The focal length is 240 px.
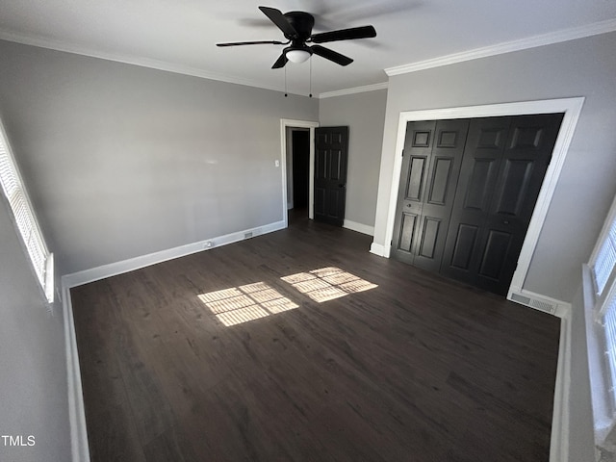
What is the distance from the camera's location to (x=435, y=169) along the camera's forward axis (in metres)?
3.20

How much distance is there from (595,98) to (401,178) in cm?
185

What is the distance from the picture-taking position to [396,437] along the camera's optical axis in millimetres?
1516

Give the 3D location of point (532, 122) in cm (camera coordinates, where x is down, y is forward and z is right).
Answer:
(-108, 244, 224)

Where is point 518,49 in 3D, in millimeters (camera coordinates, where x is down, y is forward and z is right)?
(-1763, 2373, 2044)

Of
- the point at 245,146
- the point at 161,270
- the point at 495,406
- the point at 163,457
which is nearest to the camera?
the point at 163,457

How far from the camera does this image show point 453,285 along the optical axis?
3160mm

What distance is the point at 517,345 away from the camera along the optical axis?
2.23 metres

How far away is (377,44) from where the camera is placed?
248 cm

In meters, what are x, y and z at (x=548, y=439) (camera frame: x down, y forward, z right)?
(1.29, 1.51, 1.48)

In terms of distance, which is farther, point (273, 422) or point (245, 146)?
point (245, 146)

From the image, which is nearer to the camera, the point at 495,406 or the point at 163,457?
the point at 163,457

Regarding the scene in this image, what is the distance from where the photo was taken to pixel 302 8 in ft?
6.16

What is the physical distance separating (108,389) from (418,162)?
395cm

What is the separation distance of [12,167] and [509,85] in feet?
16.0

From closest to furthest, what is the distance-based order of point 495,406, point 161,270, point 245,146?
point 495,406, point 161,270, point 245,146

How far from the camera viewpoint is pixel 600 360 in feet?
4.37

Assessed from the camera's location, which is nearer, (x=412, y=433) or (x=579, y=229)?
(x=412, y=433)

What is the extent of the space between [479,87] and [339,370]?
3.24 meters

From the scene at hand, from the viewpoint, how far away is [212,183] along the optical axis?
156 inches

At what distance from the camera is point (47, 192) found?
2666mm

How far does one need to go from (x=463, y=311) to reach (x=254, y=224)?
11.7 ft

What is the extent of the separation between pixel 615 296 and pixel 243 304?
2900 millimetres
